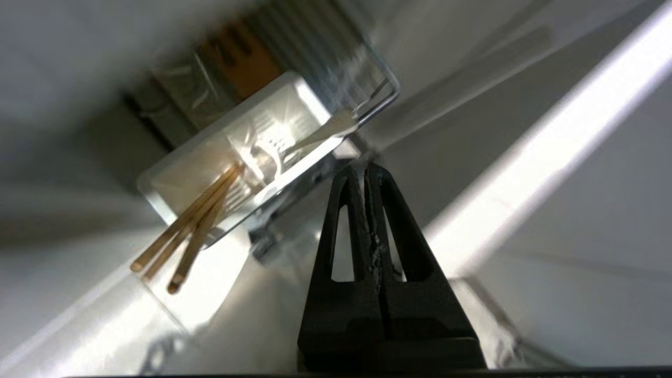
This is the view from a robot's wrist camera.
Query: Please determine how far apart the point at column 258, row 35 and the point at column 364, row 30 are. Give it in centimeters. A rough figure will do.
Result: Straight line: 11 centimeters.
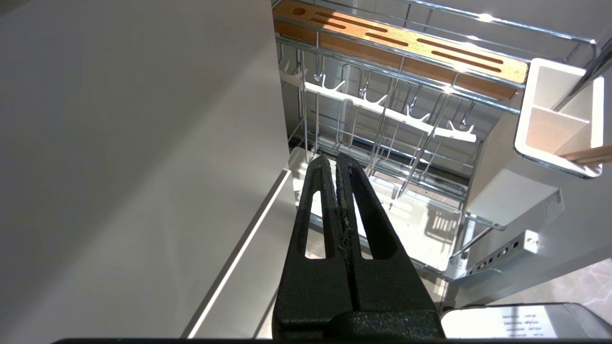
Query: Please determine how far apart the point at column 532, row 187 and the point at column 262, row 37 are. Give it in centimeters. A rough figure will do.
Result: Straight line: 35 centimeters.
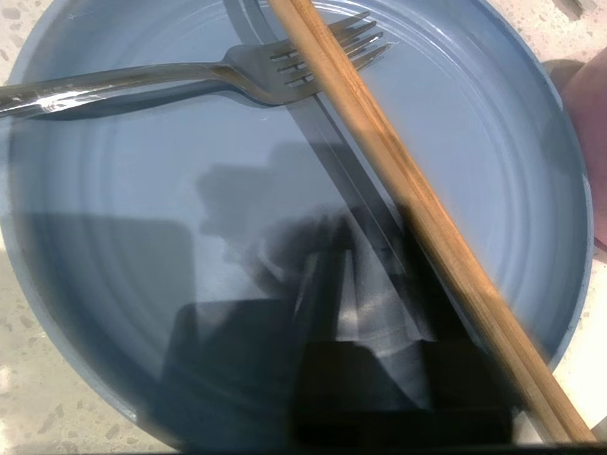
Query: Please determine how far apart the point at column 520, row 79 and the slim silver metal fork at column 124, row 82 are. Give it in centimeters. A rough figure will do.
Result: Straight line: 17 centimeters.
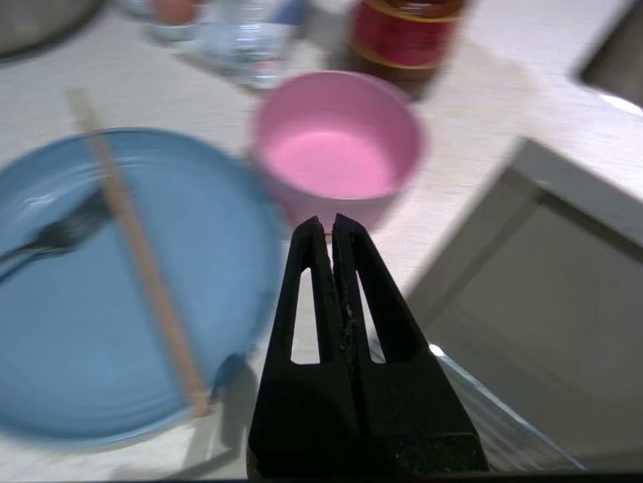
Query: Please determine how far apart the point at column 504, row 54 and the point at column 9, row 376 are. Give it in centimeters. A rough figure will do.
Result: Straight line: 50 centimeters.
